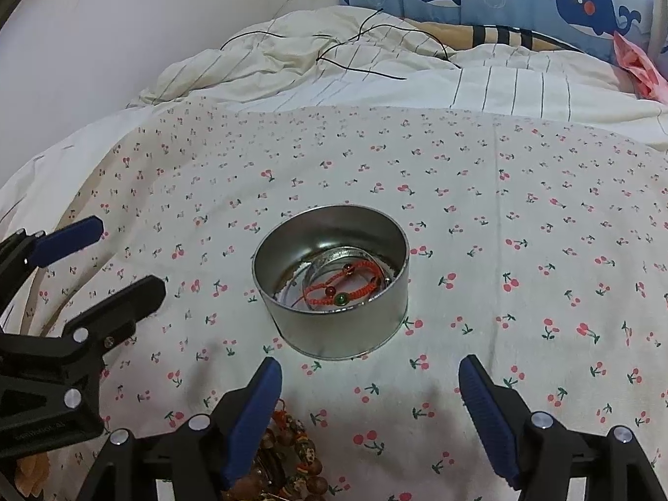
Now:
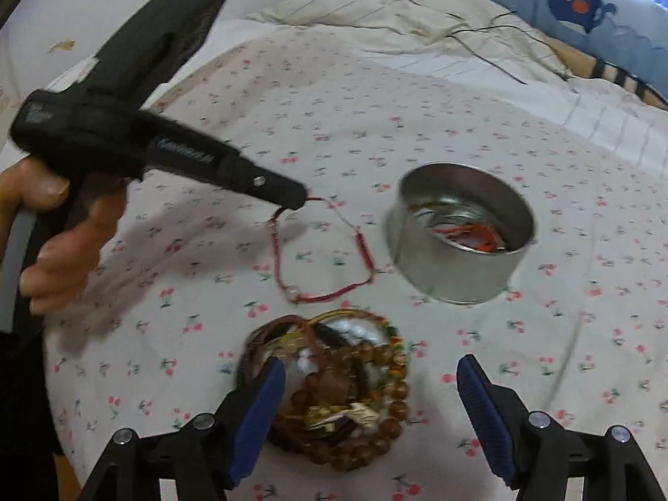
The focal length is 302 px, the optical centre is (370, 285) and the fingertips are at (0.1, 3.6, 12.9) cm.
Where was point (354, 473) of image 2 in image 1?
out of view
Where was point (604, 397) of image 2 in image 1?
[549, 401]
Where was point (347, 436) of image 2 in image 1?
out of view
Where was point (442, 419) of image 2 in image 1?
[364, 481]
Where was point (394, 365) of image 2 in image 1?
[297, 446]
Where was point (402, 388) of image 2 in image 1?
[314, 464]
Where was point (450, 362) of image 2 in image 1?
[355, 425]
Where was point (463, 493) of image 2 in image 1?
out of view
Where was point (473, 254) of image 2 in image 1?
[346, 310]
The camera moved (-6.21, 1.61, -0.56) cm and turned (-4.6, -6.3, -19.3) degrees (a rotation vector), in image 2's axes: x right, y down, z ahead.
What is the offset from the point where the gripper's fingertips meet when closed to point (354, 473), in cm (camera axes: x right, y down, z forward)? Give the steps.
Same point in image 1: out of view, so can't triangulate
Depth by eye ~ 13.3 cm
Right of the camera ~ -0.8 cm
Down from the camera ~ 9.6 cm
From the fingertips = (right, down, depth) - fingertips = (-0.8, 9.6, 13.3) - (0.1, 3.6, 12.9) = (-0.9, 6.0, 0.4) cm
Between the fingers? no
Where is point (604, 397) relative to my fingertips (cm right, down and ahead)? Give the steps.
Same point in image 1: (549, 401)
Lens distortion: too large to triangulate
Depth by eye ~ 14.4 cm
Right of the camera ~ 15.5 cm
Down from the camera ~ 7.4 cm
From the fingertips = (right, down, depth) - fingertips = (15.5, 7.4, 14.4) - (0.1, 3.6, 12.9) = (15.4, 3.8, 1.5) cm
Between the fingers? no
